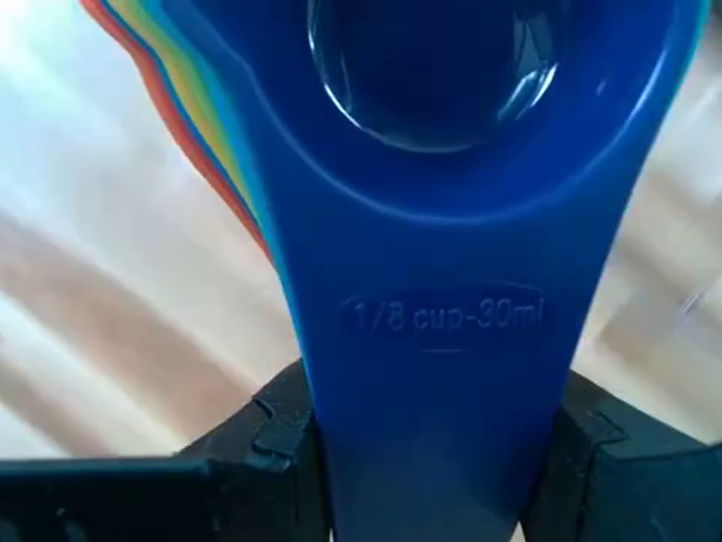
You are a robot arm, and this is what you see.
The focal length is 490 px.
Out of pixel (57, 437) and the stacked handles seen at (435, 375), the one further from the camera is pixel (57, 437).
The z-distance from the camera to the measuring cups seen at (435, 91) is 6.6 centimetres.
Subtracting the depth of pixel (436, 468) from that of pixel (20, 395) gives 18.1 centimetres.
